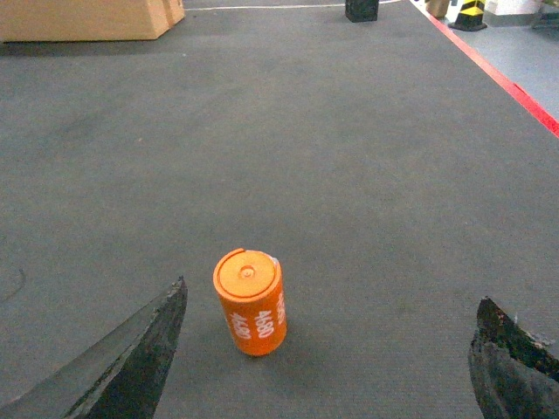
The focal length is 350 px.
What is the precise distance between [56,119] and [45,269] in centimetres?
37.9

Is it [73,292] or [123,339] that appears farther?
[73,292]

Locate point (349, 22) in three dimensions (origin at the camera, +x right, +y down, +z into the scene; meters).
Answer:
(0.186, -0.570, 1.013)

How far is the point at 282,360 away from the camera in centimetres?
27.1

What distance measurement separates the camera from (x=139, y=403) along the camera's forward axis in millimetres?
78

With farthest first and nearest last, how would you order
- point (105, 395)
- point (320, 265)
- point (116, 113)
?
point (116, 113) → point (320, 265) → point (105, 395)

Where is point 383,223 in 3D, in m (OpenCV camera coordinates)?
(0.106, 0.006, 0.379)

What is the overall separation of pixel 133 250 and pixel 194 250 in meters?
0.065

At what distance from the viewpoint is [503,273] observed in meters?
0.324

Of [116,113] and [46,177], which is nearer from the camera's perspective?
[46,177]

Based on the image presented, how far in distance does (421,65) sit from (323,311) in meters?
0.652

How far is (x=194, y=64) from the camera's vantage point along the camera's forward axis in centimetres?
79.6

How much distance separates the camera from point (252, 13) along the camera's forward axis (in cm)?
113.9

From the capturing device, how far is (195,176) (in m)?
0.459

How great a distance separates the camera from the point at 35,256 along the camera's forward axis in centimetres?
36.2

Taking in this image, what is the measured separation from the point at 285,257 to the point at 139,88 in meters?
0.547

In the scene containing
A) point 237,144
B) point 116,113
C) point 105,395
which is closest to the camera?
point 105,395

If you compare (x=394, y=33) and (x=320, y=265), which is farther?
(x=394, y=33)

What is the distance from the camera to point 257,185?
1.441ft

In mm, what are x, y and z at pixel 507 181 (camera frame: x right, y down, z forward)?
(274, -45, 429)

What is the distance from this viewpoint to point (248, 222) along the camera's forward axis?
38.8 cm

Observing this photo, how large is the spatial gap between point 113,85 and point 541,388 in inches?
32.32

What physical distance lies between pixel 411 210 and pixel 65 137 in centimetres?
53.3
